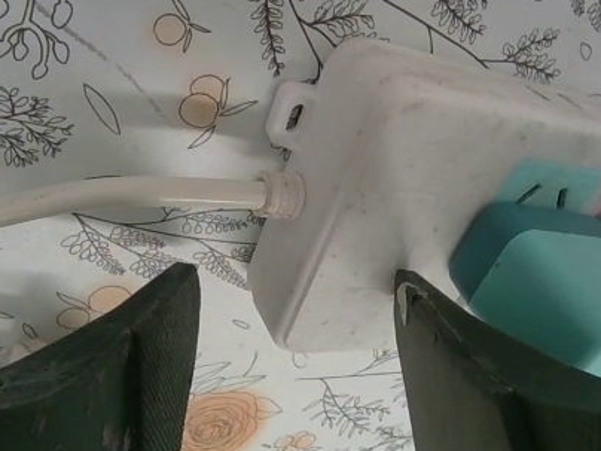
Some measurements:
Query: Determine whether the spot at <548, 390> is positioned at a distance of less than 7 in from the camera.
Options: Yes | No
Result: Yes
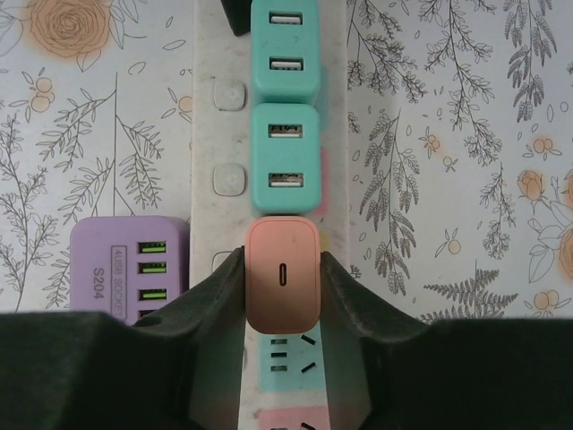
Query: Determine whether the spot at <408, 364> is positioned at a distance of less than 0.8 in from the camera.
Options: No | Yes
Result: No
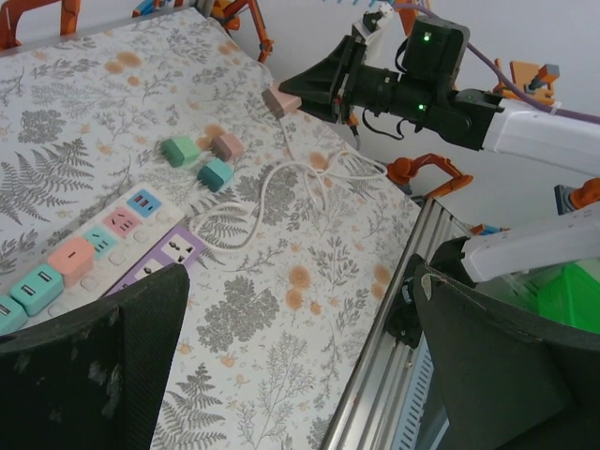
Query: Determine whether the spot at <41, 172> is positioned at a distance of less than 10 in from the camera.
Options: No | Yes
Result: No
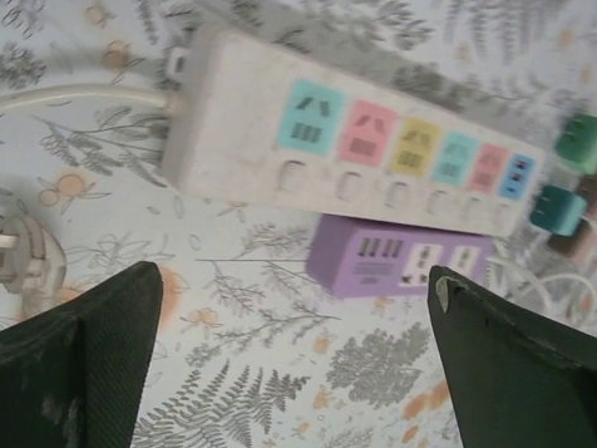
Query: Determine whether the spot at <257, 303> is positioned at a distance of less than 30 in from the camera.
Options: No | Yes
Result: Yes
